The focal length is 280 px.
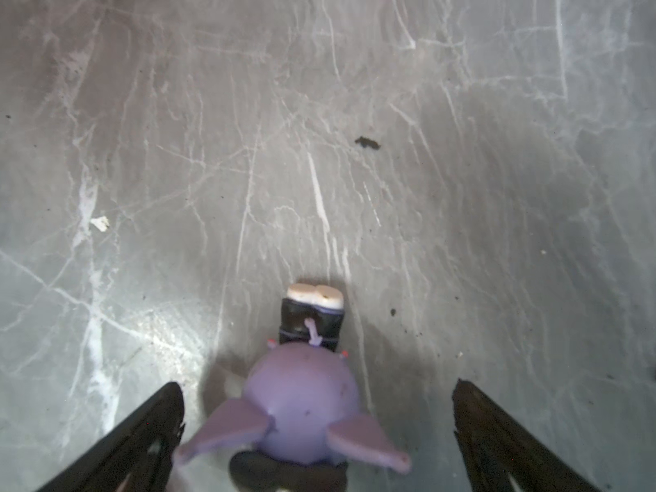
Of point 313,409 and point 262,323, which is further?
point 262,323

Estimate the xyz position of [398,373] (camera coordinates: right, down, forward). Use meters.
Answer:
(0.027, 0.046, 0.110)

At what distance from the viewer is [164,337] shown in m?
0.108

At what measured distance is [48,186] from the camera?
4.40 inches

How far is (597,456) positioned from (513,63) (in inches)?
5.97

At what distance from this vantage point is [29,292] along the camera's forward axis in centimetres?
10.8

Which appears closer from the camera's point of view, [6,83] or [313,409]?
[313,409]

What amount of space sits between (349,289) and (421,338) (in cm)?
3.3

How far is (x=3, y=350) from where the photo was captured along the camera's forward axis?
10.5 centimetres

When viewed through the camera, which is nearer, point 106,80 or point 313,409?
point 313,409

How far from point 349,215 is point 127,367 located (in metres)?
0.105

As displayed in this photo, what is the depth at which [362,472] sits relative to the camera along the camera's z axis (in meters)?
0.107

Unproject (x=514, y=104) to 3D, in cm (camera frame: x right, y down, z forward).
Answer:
(8.1, -5.8, 12.2)

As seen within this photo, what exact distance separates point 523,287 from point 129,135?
6.91 inches

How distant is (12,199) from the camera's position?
111 millimetres

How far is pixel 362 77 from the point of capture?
4.76 inches

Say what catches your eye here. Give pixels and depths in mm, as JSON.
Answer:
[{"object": "floor", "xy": [188, 170], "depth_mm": 114}, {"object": "fallen figurine", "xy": [303, 409], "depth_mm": 73}]

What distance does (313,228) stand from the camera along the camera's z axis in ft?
0.374
